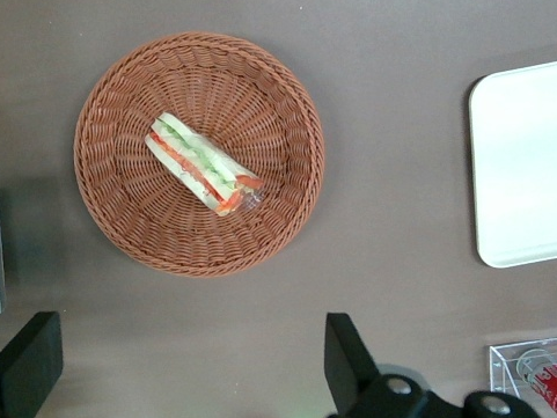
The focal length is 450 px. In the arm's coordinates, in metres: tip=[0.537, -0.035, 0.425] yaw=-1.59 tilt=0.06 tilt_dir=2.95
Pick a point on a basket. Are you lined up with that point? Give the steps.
Basket: pixel (225, 88)
Where the gripper would land: (219, 157)
Offset right in the picture ≈ 0.007 m
Offset up in the picture ≈ 0.070 m
Picture right, in the arm's axes = (cos(yaw), sin(yaw)) = (cos(-1.59), sin(-1.59)) = (-0.019, -1.000)
Picture up, in the arm's axes = (-sin(yaw), cos(yaw)) = (1.000, -0.019)
Move = offset right × picture right + offset up × picture up = 0.007 × (-0.019, -1.000) + 0.070 × (1.000, -0.019) = (0.070, -0.008) m
Goal = tip + move = (0.537, -0.035) + (0.070, -0.008) = (0.607, -0.043) m
Length of the move = √(0.070² + (-0.008)²) = 0.070 m
Lined up (within 0.02 m)? 0.070 ≥ 0.02, so no
